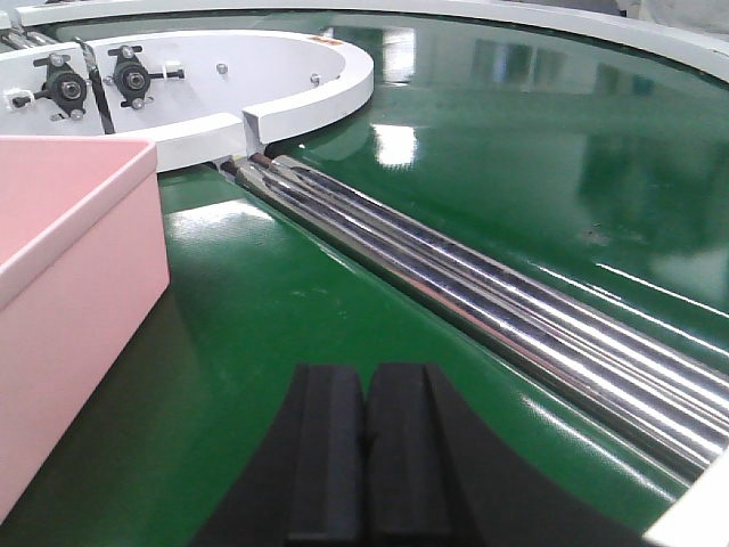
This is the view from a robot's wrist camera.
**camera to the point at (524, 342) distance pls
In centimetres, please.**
34.0

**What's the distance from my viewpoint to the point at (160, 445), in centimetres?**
27.8

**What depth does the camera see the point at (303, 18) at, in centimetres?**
135.7

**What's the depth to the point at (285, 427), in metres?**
0.094

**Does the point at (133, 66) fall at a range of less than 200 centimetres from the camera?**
Yep.

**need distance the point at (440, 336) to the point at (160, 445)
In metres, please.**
0.165

